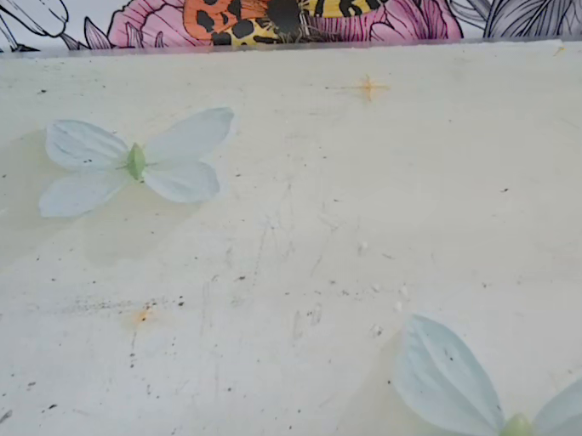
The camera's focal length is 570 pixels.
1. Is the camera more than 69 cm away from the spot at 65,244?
No.
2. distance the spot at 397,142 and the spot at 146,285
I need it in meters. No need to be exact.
approx 0.15 m
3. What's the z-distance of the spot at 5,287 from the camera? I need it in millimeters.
The camera is 287 mm from the spot at 5,287.
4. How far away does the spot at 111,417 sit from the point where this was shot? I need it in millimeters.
Looks like 232 mm.
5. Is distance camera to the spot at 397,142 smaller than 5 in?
No.
